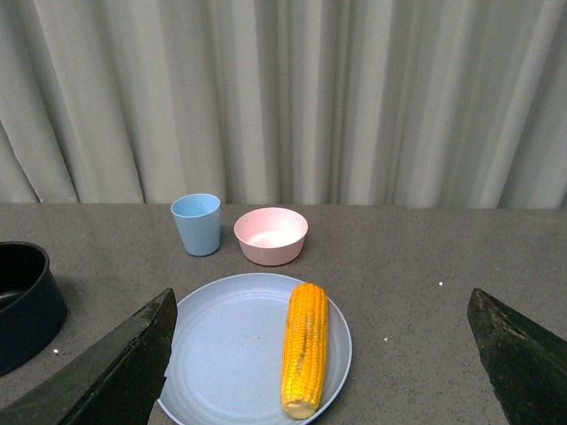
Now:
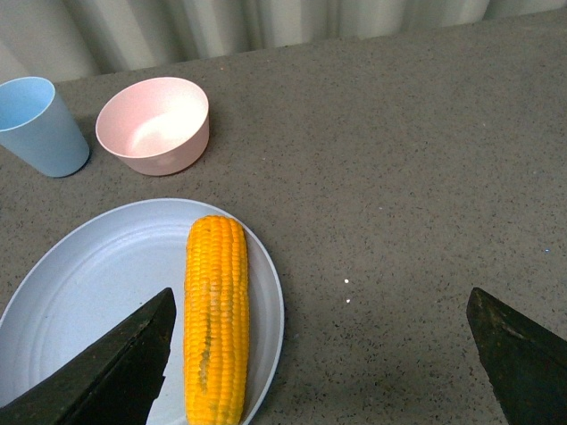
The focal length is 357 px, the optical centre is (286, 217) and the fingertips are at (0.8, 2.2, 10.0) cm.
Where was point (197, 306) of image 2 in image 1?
[298, 329]
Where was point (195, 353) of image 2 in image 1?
[294, 355]
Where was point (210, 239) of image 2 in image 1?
[308, 294]
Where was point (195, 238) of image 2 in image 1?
[297, 293]
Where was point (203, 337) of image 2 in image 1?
[300, 346]
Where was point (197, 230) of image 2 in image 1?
[299, 289]
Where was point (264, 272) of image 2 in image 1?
[337, 328]
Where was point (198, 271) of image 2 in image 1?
[299, 310]
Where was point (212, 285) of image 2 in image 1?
[308, 318]
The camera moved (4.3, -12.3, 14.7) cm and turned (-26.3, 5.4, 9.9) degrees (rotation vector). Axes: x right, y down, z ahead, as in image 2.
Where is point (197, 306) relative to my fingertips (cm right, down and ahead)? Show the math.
Same point in image 1: (298, 329)
Lens distortion: small
Corrected for the turn = (298, 329) rotated by (26.3, -5.4, -9.9) degrees = (268, 161)
Disparity in y = 161 - 306 = -145 px
Pixels from centre = 161 - 217 = -56 px
Depth = (focal length * move down - pixels from centre * move ahead) / disparity = (357 * (-12.3) - (-56) * 14.7) / (-145) = (-4391.1 - (-823.2)) / (-145) = -3567.9 / (-145) = 24.6 cm
Right of the camera = (x - centre x) * depth / focal length = (197 - 286) * 24.6 / 357 = -6.1 cm
Down from the camera = (y - centre y) * depth / focal length = (306 - 217) * 24.6 / 357 = 6.1 cm
From the fingertips = (right, down, depth) - fingertips = (-6.1, 6.1, 24.6) - (0.8, 2.2, 10.0) = (-6.9, 3.9, 14.6) cm
Between the fingers? no
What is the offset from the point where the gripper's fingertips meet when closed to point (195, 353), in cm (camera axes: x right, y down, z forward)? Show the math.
Same point in image 1: (294, 355)
Lens distortion: small
Corrected for the turn = (294, 355) rotated by (26.3, -5.4, -9.9) degrees = (269, 185)
Disparity in y = 185 - 353 = -168 px
Pixels from centre = 185 - 217 = -32 px
Depth = (focal length * move down - pixels from centre * move ahead) / disparity = (357 * (-12.3) - (-32) * 14.7) / (-168) = (-4391.1 - (-470.4)) / (-168) = -3920.7 / (-168) = 23.3 cm
Right of the camera = (x - centre x) * depth / focal length = (195 - 286) * 23.3 / 357 = -5.9 cm
Down from the camera = (y - centre y) * depth / focal length = (353 - 217) * 23.3 / 357 = 8.9 cm
From the fingertips = (right, down, depth) - fingertips = (-5.9, 8.9, 23.3) - (0.8, 2.2, 10.0) = (-6.7, 6.7, 13.3) cm
Between the fingers? no
